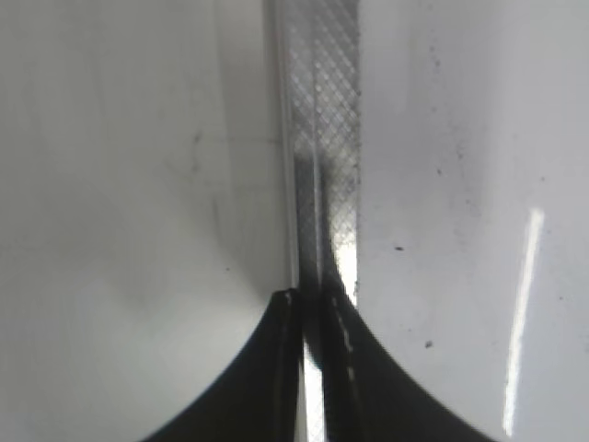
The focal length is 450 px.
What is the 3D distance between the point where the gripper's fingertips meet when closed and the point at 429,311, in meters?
0.04

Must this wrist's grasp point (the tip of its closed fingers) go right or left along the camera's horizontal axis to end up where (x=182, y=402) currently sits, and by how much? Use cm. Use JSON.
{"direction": "left", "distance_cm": 3.4}

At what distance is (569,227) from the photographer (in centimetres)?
12.7

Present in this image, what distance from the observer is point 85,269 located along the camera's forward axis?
11.0cm

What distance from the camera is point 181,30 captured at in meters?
0.10

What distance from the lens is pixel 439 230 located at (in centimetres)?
11.9

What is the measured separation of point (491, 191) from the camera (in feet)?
0.38

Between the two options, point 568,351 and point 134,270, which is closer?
point 134,270

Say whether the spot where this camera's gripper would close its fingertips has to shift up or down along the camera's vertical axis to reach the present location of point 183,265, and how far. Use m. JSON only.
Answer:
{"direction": "up", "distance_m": 0.020}

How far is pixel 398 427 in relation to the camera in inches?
2.51

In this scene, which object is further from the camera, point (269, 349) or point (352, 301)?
point (352, 301)

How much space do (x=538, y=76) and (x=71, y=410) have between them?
5.79 inches

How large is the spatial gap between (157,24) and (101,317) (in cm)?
7.2

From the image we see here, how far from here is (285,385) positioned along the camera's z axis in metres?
0.08

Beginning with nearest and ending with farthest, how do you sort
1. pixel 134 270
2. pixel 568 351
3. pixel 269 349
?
1. pixel 269 349
2. pixel 134 270
3. pixel 568 351

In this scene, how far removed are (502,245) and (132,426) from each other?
114 millimetres

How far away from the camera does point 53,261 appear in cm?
10.8

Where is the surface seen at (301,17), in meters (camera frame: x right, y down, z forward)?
(0.001, -0.040, 0.096)

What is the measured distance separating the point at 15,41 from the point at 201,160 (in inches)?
1.71

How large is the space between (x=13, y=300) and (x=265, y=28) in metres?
0.09

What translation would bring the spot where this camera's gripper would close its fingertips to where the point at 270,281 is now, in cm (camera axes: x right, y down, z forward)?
(-0.9, -1.5, 0.0)

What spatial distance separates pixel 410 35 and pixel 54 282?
0.10m

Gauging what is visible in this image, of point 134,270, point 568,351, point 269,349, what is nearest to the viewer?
point 269,349

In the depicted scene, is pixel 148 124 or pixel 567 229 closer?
pixel 148 124

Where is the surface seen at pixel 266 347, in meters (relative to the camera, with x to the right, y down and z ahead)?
(-0.005, 0.028, 0.089)

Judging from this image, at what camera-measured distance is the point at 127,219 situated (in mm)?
108

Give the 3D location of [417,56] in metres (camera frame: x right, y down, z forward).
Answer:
(0.027, -0.033, 0.102)
